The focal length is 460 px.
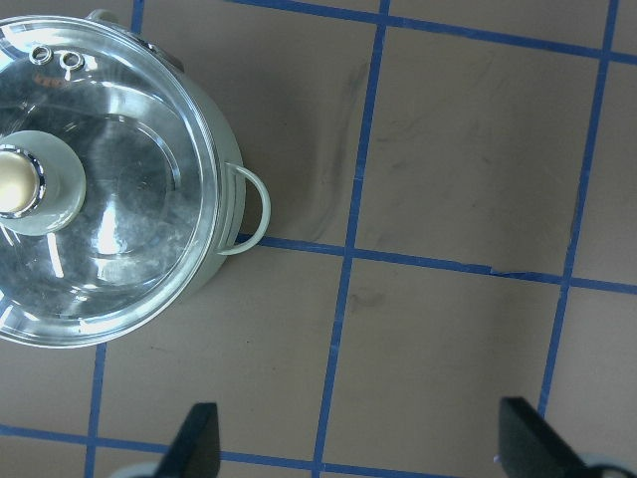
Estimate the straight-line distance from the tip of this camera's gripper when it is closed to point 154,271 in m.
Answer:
0.244

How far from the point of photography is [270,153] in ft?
1.562

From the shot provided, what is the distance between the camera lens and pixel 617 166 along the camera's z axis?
1.606 ft

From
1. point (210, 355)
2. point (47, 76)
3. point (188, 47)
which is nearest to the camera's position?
point (47, 76)

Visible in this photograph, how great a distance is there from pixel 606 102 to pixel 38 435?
701 mm

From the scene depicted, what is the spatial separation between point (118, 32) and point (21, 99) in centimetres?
10.1

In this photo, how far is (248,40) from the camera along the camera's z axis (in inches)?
18.31

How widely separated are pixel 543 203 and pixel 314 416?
336 millimetres

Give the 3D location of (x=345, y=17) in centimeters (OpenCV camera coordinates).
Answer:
(2.5, -22.3, 46.6)

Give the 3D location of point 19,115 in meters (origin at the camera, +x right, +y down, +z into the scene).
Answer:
(-0.239, -0.098, 0.365)

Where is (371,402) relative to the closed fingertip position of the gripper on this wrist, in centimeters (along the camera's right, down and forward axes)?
(4.4, 12.1, 34.4)

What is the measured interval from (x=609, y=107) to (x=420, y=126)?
0.201 m

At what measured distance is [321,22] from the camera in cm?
46.6

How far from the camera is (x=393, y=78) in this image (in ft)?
1.553

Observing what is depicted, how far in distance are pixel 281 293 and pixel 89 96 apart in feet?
0.835

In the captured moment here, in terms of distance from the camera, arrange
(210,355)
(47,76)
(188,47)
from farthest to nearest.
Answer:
(210,355)
(188,47)
(47,76)

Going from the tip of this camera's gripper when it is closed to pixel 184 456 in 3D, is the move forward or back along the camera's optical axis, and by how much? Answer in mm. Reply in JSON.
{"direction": "back", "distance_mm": 46}

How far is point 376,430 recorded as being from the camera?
507 mm

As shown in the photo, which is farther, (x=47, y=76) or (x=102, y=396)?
(x=102, y=396)

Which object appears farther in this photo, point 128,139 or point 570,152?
point 570,152

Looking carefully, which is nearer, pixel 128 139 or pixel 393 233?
pixel 128 139

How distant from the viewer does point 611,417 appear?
515 mm

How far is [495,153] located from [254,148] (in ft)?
0.822

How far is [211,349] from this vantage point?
493mm

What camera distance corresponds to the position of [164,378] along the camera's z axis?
49.5cm

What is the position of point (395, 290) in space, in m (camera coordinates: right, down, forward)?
(0.080, 0.055, 0.494)

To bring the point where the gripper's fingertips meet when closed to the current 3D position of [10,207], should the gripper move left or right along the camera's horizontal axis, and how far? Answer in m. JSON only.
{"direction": "left", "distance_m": 0.199}
